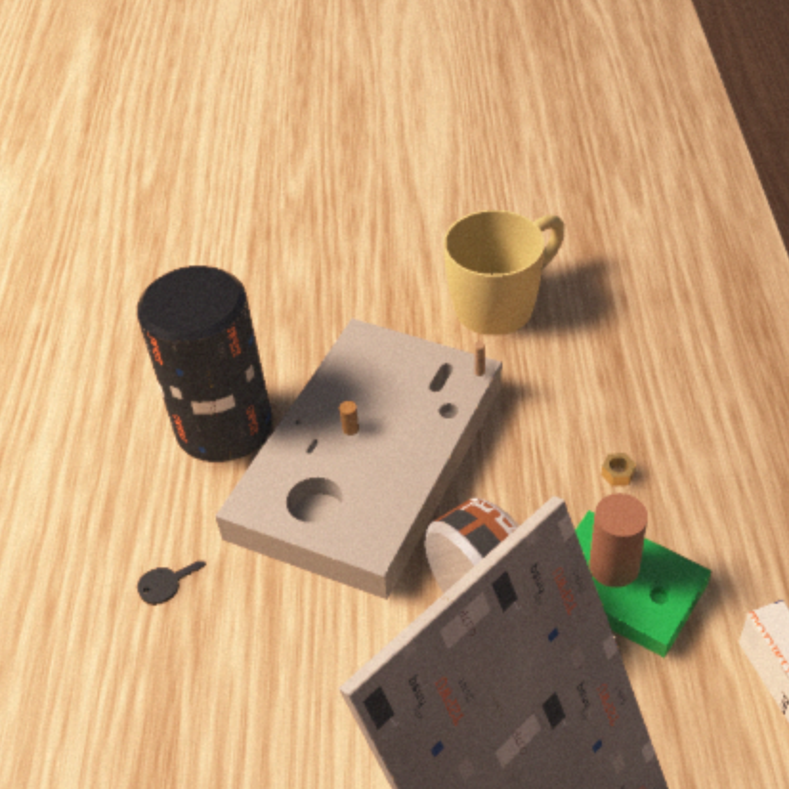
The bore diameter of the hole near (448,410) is 13 millimeters.
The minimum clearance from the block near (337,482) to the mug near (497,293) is 38 millimeters.
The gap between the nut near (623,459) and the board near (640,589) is 33 millimeters.
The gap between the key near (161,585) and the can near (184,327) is 75 millimeters.
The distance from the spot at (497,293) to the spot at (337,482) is 180 millimeters.
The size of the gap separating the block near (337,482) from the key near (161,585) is 19 millimeters.
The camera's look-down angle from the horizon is 48 degrees.
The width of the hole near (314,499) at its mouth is 35 millimeters.
